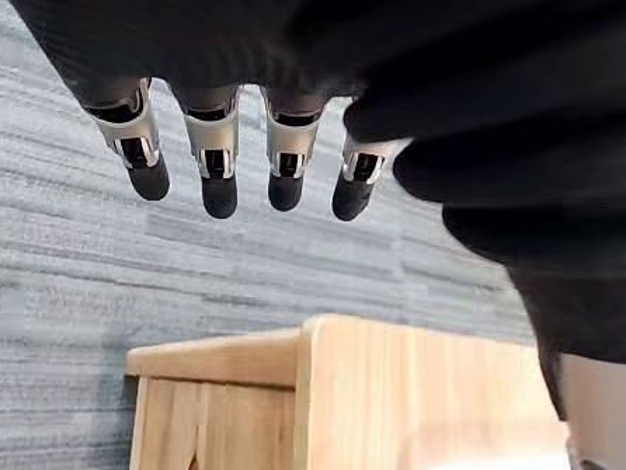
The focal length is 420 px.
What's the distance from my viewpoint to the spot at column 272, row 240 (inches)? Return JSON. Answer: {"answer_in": 29.0}
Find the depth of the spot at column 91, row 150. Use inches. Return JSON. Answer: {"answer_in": 24.1}
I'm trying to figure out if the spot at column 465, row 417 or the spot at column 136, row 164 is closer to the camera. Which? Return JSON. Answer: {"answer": "spot at column 136, row 164"}
